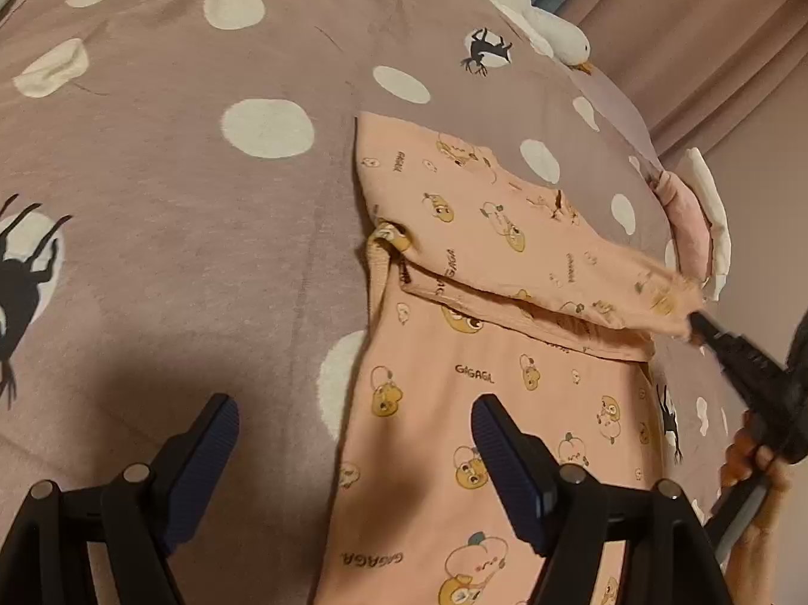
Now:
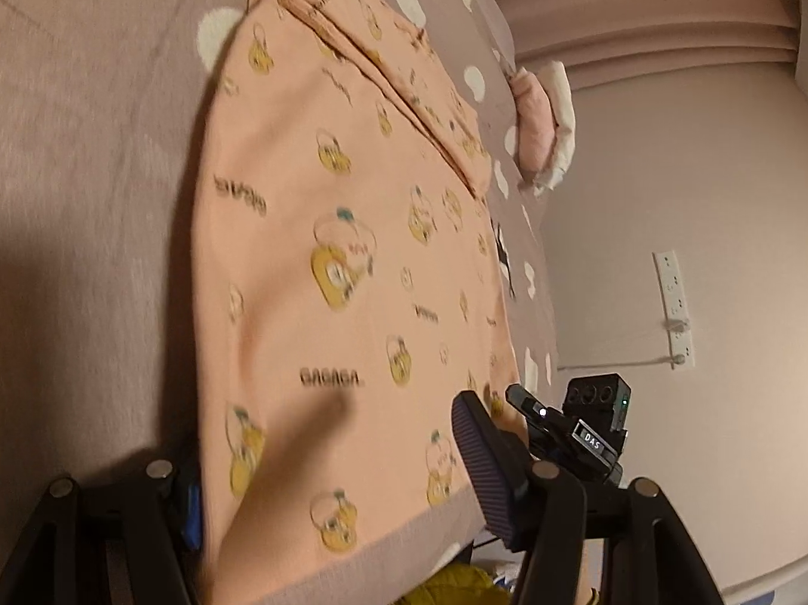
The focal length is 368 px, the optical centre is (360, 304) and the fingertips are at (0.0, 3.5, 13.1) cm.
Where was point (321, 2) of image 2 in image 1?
[449, 269]
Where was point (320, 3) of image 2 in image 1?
[449, 271]
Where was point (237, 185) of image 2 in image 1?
[372, 559]
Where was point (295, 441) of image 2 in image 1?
out of view
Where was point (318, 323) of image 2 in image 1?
out of view
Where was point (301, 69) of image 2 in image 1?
[433, 379]
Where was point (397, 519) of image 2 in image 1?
out of view
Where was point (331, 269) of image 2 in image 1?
[456, 596]
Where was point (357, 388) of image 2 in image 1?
out of view
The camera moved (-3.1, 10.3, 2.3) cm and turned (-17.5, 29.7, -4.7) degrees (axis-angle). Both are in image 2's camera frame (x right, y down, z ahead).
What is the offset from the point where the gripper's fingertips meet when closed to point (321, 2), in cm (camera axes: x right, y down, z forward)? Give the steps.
Same point in image 1: (449, 269)
Lens distortion: too large to triangulate
Estimated depth ~ 16.7 cm
Right of the camera ~ -2.4 cm
Down from the camera ~ -18.5 cm
Offset = (right, down, depth) - fingertips = (-2.4, -18.5, 16.7) - (0.0, 3.5, 13.1) = (-2.4, -22.0, 3.6) cm
Between the fingers? no
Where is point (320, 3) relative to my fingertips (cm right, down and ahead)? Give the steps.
Same point in image 1: (449, 271)
Lens distortion: too large to triangulate
Estimated depth ~ 16.7 cm
Right of the camera ~ -2.4 cm
Down from the camera ~ -18.4 cm
Offset = (right, down, depth) - fingertips = (-2.4, -18.4, 16.7) - (0.0, 3.5, 13.1) = (-2.4, -21.9, 3.6) cm
Between the fingers? no
